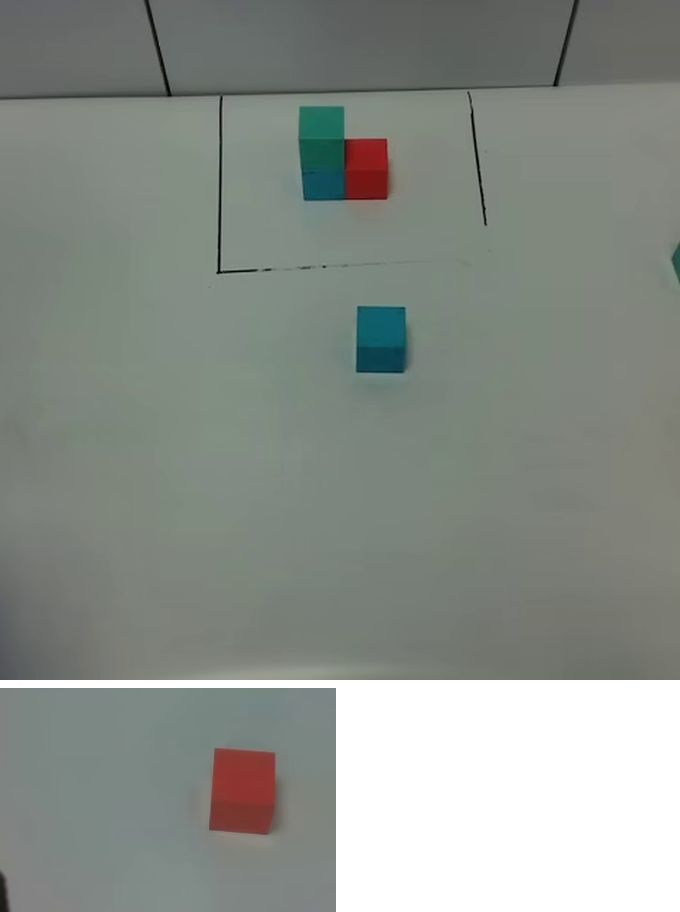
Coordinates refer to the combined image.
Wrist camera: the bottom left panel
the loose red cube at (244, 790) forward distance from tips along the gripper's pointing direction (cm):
23.5
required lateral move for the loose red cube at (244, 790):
right
